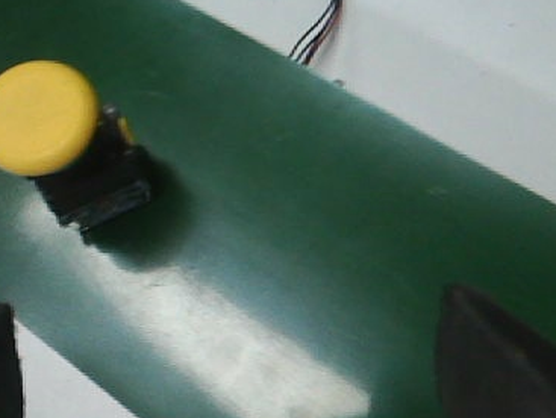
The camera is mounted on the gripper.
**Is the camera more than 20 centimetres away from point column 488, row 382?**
no

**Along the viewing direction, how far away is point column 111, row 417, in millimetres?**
Depth: 332 millimetres.

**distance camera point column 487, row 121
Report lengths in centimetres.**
36.0 centimetres from the camera.

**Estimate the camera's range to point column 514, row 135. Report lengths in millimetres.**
That's 358 millimetres.

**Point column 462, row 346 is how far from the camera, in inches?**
4.3 inches, roughly.

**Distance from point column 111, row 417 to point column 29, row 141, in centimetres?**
Straight line: 17.5 centimetres.

